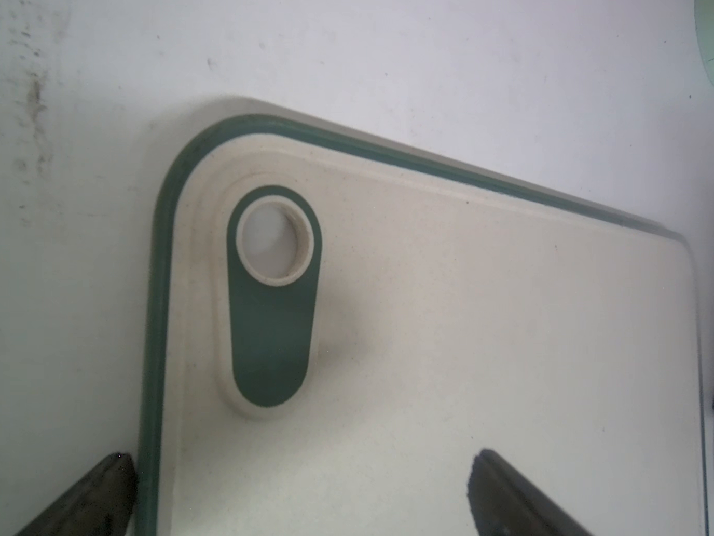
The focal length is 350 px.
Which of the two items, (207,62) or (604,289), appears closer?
(207,62)

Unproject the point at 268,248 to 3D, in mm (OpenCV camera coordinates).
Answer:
(-30, -6, 114)

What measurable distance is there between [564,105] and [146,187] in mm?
240

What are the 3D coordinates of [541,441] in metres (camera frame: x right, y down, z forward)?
(0.093, 0.084, 0.196)

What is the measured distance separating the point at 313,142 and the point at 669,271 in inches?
12.24

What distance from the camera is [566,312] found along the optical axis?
0.704 feet

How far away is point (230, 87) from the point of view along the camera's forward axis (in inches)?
4.29

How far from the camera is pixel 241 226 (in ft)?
0.351

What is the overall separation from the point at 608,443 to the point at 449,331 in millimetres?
152

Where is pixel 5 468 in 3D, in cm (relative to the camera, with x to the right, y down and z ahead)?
(-8.6, 4.6, 7.3)

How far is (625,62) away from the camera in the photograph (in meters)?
0.286

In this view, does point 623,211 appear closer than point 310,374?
No

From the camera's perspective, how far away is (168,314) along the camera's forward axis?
9.5 centimetres

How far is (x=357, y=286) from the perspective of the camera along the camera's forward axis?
0.134 metres

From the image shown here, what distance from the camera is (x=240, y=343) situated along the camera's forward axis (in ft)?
0.349

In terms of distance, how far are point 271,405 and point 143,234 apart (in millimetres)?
64

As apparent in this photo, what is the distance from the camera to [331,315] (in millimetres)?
127

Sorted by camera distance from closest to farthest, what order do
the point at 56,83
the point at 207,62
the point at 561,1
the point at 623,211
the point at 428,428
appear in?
the point at 56,83, the point at 207,62, the point at 428,428, the point at 561,1, the point at 623,211

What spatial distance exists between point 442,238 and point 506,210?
0.159 feet

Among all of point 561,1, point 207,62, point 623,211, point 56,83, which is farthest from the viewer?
point 623,211

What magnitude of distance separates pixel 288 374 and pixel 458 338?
0.270ft

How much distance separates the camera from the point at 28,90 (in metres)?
0.078

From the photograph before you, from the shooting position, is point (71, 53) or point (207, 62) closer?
point (71, 53)
